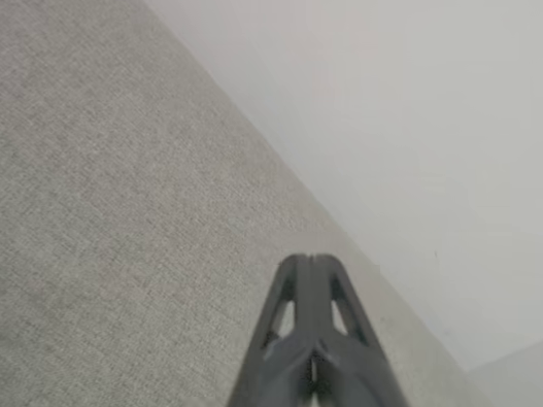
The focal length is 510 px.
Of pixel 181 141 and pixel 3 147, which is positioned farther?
pixel 181 141

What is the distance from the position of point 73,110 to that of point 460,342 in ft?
2.434

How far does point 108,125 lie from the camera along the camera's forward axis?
10.86 inches

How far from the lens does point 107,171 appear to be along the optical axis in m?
0.257

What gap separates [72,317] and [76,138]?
93 millimetres

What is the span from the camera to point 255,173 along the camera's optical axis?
15.24 inches

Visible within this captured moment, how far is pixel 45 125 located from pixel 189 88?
0.512ft

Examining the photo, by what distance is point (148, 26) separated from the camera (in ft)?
1.275

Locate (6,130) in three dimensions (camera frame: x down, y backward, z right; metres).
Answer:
(-0.032, -0.223, -0.113)

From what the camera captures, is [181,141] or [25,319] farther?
[181,141]

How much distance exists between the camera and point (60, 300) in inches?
7.90

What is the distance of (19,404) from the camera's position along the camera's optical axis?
0.572 ft

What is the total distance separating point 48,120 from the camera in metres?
0.245

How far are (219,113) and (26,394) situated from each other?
26.3 centimetres

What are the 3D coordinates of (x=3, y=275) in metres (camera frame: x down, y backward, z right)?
(0.026, -0.189, -0.096)

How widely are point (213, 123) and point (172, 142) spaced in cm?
7.0

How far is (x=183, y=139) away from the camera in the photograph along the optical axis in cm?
32.8

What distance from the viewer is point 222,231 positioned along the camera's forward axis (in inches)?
12.00

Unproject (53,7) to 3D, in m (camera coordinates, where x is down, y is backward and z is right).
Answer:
(-0.115, -0.299, -0.127)

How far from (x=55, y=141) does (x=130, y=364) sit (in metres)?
0.107
